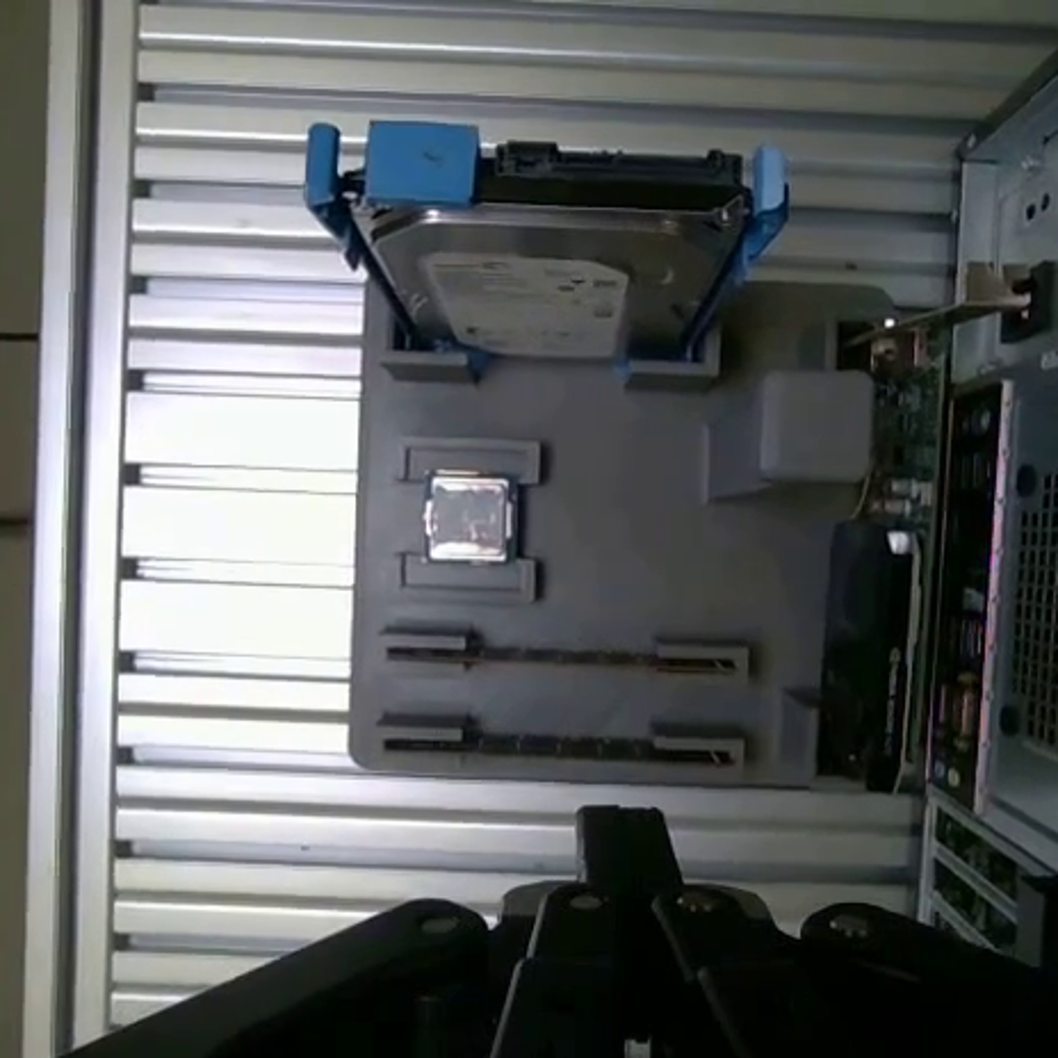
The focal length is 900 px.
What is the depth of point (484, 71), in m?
0.37
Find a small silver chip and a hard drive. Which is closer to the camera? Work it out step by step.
Small silver chip: at (468, 507), depth ≈ 35.6 cm
Hard drive: at (548, 251), depth ≈ 24.2 cm
Comparison: 24.2 < 35.6
Answer: hard drive
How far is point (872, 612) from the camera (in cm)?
30.7
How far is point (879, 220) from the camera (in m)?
0.37
